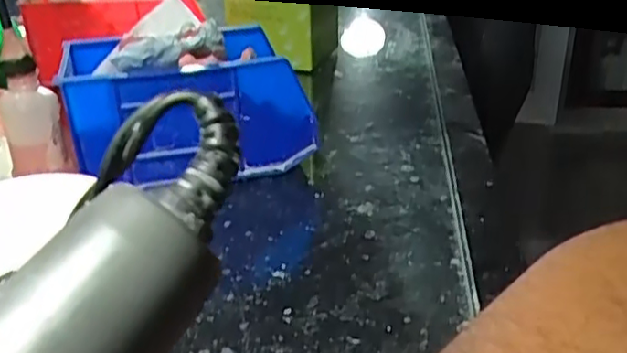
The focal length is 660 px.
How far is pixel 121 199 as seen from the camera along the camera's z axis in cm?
10.7

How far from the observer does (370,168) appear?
19.48 inches

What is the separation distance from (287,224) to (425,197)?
9.7 cm

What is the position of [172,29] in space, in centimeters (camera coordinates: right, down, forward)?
(-10.8, -11.2, 50.5)

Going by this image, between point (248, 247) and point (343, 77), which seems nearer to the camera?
point (248, 247)

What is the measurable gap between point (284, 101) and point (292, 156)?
44 millimetres

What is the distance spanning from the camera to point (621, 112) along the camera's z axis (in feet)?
7.927

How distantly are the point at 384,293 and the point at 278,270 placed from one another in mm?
62

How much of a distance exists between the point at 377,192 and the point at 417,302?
12.7 cm

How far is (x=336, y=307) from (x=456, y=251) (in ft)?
0.289

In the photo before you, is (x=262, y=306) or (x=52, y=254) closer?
(x=52, y=254)

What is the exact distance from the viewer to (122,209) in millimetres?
106

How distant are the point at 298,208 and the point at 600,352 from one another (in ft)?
0.836

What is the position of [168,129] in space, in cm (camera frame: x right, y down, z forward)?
(-10.0, -3.3, 45.5)

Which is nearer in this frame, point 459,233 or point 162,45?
point 459,233

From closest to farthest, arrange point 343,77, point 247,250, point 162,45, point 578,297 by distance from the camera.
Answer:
point 578,297
point 247,250
point 162,45
point 343,77

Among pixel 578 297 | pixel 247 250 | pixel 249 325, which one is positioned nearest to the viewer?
pixel 578 297

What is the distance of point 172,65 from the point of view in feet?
1.524

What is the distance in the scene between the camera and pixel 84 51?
0.493m

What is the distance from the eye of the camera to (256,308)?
34.5 centimetres

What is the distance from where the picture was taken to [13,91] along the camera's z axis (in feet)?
1.426

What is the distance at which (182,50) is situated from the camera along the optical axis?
1.510ft

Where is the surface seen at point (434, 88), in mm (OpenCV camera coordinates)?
(117, -85, 638)
